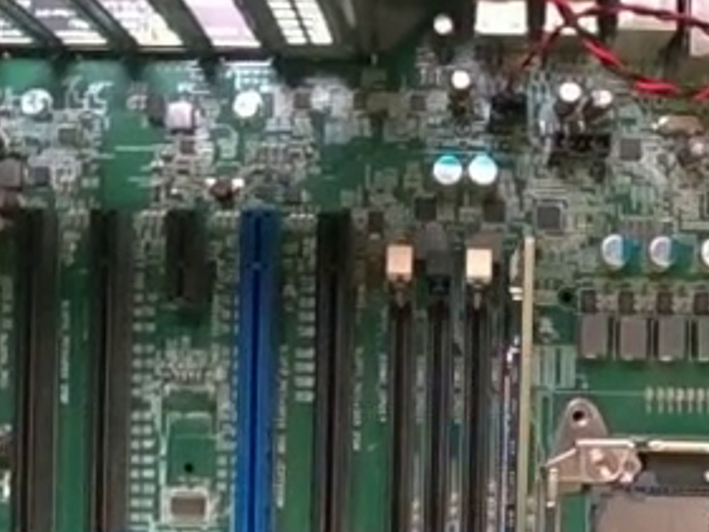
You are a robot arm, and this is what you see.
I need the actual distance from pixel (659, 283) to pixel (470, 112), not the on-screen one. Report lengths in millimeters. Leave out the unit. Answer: 70
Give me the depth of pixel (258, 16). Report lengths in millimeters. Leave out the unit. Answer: 249
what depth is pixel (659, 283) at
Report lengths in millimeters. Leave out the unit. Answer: 266
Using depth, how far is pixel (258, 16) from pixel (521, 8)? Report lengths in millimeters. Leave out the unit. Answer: 67
